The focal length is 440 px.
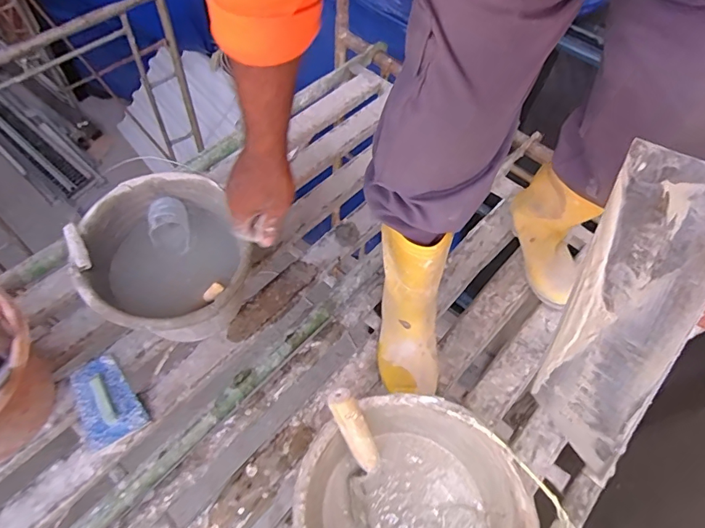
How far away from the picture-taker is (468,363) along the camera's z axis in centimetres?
83.0

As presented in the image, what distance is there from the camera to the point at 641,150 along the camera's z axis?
0.311 meters

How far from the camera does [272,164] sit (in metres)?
0.486

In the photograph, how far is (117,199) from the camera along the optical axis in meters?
0.763

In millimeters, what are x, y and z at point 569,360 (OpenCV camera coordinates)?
(186, 83, 381)

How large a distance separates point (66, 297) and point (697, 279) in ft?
3.151

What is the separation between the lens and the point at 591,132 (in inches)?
23.11

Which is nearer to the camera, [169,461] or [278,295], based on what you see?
[169,461]

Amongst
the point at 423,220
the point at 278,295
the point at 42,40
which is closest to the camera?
the point at 423,220

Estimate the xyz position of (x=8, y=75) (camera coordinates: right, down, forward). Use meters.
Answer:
(-1.297, -0.713, 1.677)

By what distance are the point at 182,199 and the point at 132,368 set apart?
313 millimetres

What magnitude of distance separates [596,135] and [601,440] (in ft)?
1.317

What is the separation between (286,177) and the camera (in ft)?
1.670

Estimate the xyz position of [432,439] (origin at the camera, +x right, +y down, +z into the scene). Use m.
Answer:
(0.116, 0.253, 0.640)

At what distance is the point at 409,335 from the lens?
755 millimetres

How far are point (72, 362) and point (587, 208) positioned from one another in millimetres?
922

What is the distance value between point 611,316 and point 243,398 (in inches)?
24.62

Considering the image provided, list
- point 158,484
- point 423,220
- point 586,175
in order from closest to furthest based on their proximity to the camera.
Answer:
point 423,220 → point 586,175 → point 158,484

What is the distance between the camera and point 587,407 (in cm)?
36.5

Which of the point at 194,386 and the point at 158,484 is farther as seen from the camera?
the point at 194,386

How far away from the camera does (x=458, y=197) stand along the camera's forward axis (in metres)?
0.518

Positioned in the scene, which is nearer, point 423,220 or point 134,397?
point 423,220

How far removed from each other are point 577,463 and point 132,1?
83.46 inches
